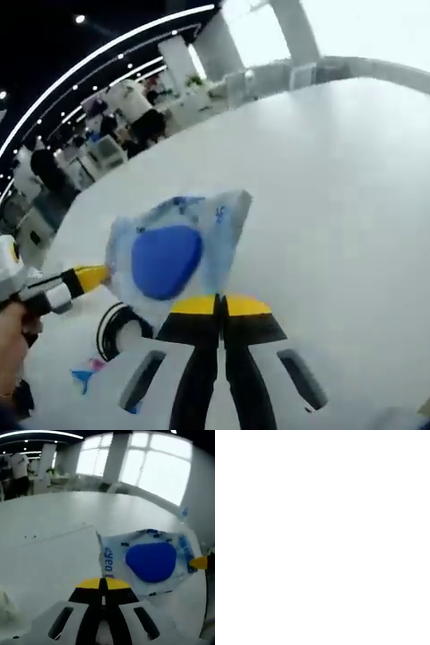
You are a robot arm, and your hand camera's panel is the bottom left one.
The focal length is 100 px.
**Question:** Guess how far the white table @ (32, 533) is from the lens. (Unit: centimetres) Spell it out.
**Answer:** Twenty-six centimetres.

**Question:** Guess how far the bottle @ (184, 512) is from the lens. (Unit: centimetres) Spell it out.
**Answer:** One hundred five centimetres.

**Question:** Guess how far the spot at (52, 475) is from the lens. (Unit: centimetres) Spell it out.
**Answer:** Two hundred twenty centimetres.

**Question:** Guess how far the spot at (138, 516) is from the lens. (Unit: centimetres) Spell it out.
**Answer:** Sixty-seven centimetres.

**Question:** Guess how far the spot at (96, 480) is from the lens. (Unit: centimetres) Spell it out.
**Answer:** Two hundred twelve centimetres.

